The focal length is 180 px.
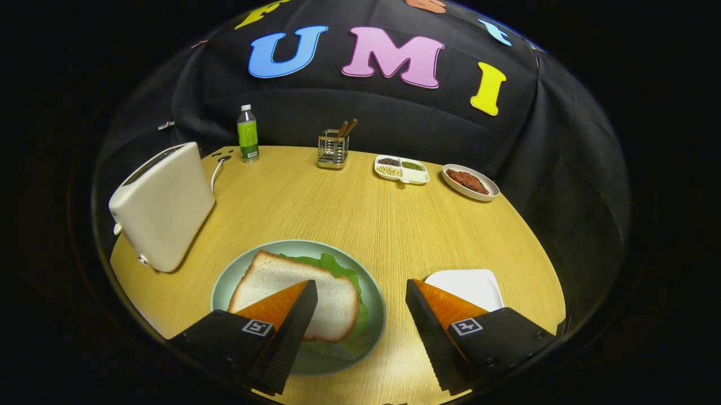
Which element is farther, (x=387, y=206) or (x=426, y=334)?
(x=387, y=206)

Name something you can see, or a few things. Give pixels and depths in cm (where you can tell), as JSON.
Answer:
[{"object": "leafy greens", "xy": [332, 264], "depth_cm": 21.9}, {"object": "bottle", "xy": [247, 134], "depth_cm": 42.8}, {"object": "smooth cream toaster", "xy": [163, 205]}, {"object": "flat white tray", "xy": [467, 287], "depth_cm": 21.7}, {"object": "round pale-green plate", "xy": [372, 292], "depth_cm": 18.8}, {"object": "oval white dish", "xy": [471, 181], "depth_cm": 48.4}]

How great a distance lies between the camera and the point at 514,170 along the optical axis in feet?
2.21

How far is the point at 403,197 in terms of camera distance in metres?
0.41

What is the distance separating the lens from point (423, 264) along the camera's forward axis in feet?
0.84

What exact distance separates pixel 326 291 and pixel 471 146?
77.1 centimetres

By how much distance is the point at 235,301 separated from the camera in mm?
137

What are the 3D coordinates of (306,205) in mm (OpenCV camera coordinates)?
(-112, -9, 336)

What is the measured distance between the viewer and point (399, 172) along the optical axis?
47.5 centimetres

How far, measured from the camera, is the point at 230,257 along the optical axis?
209 millimetres

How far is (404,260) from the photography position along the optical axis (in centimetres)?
26.1

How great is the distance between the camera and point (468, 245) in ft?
0.98

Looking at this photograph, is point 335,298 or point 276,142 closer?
point 335,298

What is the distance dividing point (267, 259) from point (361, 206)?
21.3cm

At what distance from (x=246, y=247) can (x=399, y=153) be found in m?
0.62

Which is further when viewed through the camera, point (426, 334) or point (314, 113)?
point (314, 113)

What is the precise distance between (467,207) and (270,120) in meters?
0.75

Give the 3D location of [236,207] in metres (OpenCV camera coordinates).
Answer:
(-0.252, -0.005, 0.298)
